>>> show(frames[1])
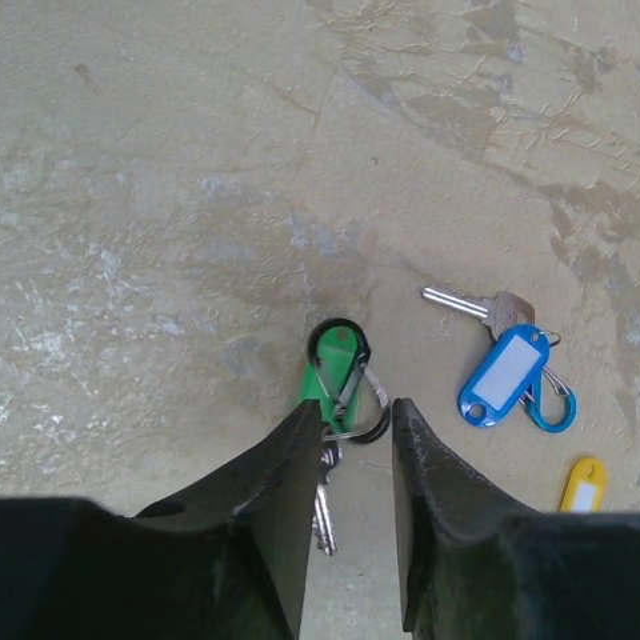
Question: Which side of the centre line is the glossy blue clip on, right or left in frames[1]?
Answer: right

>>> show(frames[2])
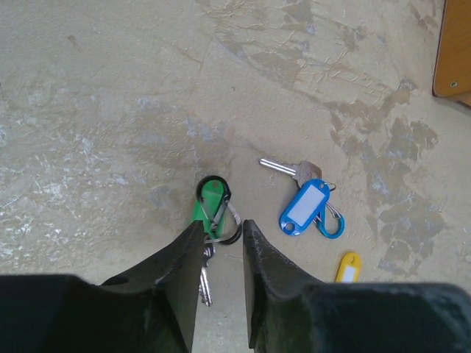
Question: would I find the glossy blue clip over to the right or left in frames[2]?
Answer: right

